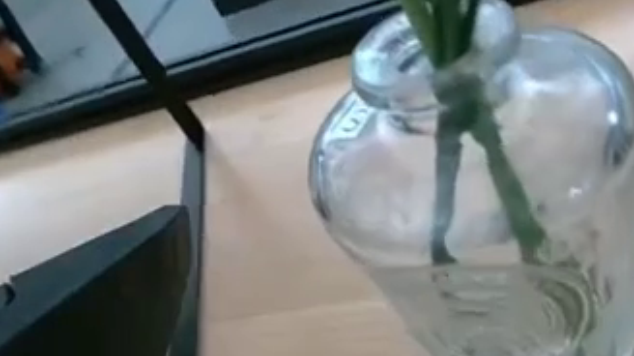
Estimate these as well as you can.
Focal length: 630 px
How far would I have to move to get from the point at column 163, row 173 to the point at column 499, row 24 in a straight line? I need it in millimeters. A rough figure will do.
about 246 millimetres

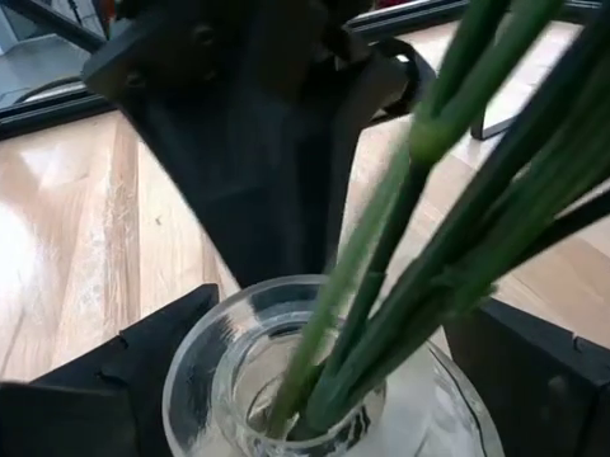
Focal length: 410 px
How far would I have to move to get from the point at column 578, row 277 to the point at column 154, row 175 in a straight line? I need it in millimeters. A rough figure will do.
about 303 millimetres

